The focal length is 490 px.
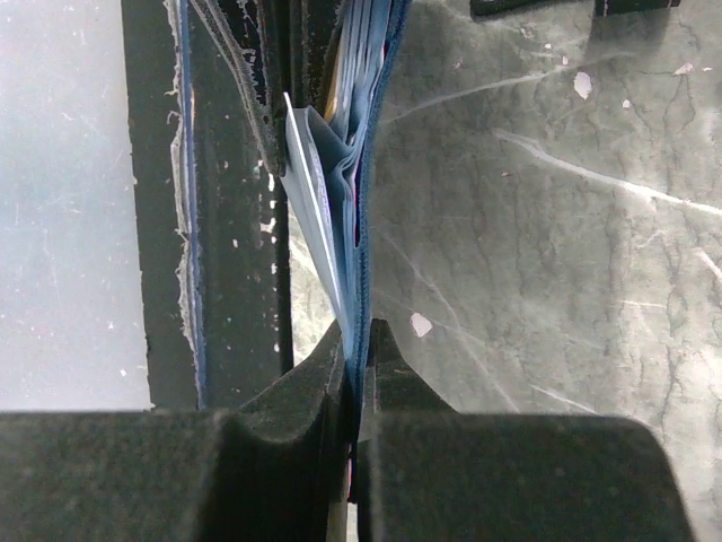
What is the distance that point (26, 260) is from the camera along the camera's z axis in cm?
41.0

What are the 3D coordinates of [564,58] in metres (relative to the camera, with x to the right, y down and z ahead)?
(0.068, -0.071, 0.160)

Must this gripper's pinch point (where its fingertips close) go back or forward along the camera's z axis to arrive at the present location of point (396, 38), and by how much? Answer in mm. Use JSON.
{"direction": "back", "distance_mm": 44}

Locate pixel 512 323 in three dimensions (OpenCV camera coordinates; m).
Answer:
(0.057, 0.019, 0.180)

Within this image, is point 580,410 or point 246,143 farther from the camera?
point 246,143

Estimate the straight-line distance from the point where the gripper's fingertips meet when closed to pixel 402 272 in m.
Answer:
0.061

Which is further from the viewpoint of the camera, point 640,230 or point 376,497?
point 640,230

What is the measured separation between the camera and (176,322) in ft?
0.965

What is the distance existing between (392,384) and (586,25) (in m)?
0.137

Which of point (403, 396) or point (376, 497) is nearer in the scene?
point (376, 497)

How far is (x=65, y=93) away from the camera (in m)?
0.344

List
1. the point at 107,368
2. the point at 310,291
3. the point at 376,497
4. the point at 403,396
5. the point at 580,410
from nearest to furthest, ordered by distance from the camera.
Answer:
the point at 376,497 < the point at 403,396 < the point at 580,410 < the point at 310,291 < the point at 107,368

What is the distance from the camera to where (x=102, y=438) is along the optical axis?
0.108 feet

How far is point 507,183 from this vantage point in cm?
17.6

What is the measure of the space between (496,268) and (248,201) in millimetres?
135

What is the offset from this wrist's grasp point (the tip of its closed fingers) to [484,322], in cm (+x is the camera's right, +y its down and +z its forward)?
(4.7, 0.2, 3.7)

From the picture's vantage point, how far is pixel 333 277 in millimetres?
109

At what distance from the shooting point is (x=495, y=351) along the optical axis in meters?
0.185

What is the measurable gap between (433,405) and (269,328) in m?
0.184

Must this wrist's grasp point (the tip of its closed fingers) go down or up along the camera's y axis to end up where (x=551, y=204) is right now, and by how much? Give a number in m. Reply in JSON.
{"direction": "up", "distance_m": 0.041}

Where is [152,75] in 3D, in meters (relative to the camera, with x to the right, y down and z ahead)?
(-0.118, -0.111, 0.282)

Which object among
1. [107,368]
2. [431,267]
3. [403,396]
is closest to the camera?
[403,396]

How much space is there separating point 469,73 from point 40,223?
360 mm

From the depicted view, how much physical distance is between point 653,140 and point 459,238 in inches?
2.86

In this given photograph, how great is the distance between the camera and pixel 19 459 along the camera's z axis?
3.2 cm

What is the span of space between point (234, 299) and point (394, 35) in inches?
7.52

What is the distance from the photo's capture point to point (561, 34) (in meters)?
0.159
